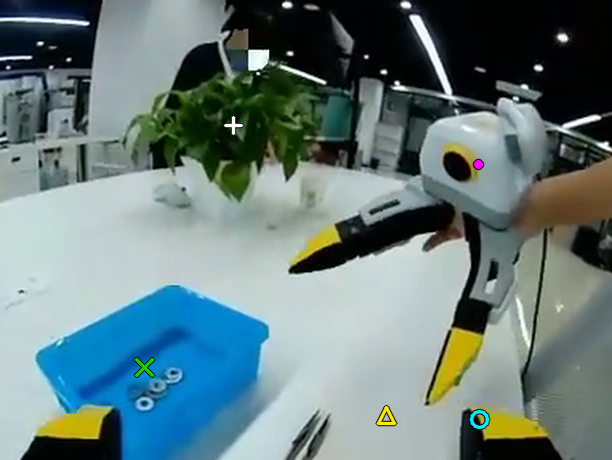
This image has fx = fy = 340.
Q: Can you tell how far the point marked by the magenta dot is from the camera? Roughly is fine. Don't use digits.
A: seven inches
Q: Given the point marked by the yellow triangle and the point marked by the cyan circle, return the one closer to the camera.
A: the point marked by the cyan circle
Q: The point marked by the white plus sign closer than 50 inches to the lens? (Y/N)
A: Y
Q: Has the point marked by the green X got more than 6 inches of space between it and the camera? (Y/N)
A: Y
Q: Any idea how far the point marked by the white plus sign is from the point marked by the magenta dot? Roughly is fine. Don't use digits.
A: eighteen inches
